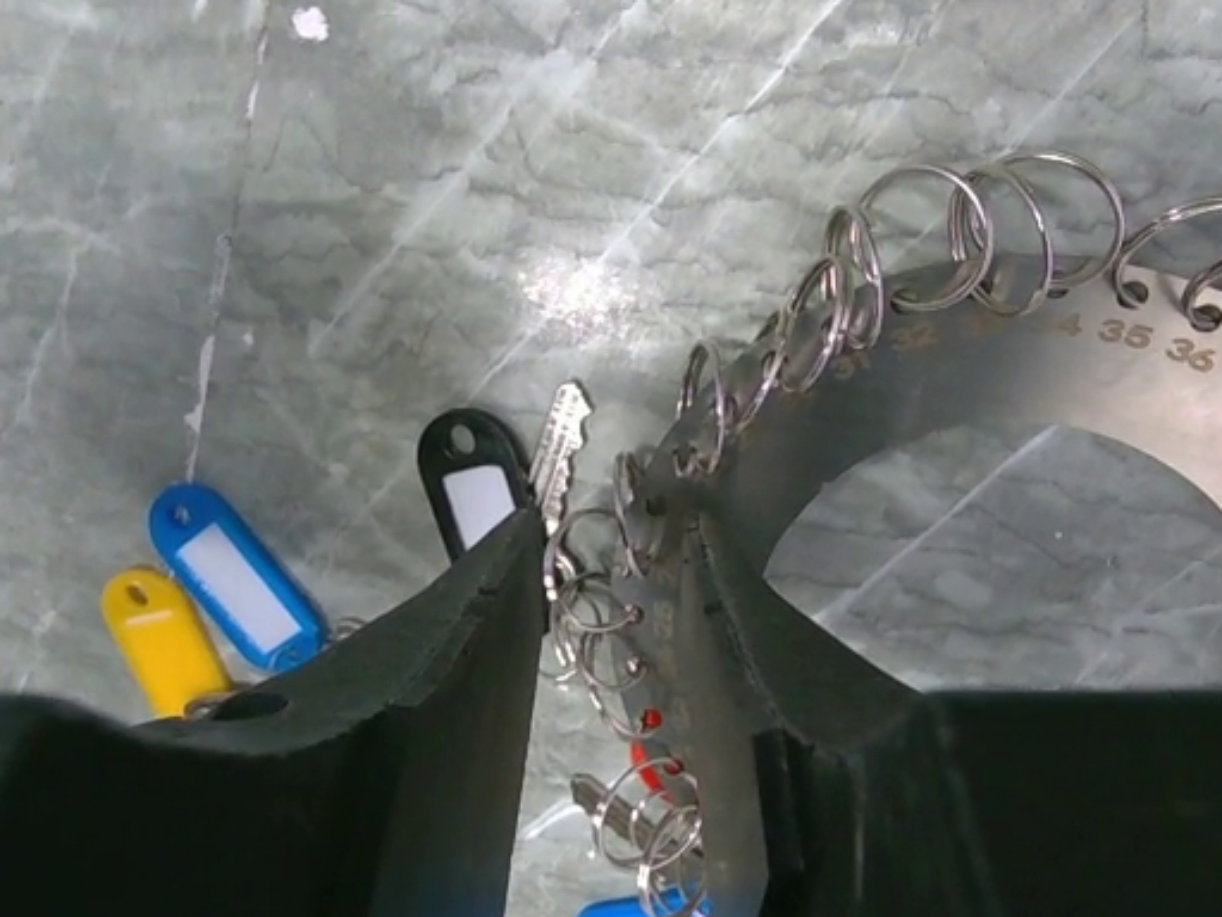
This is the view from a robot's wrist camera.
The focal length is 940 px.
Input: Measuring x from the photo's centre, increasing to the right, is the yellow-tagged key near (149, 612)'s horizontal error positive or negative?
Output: negative
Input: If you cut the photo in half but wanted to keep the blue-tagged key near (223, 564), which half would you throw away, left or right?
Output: right
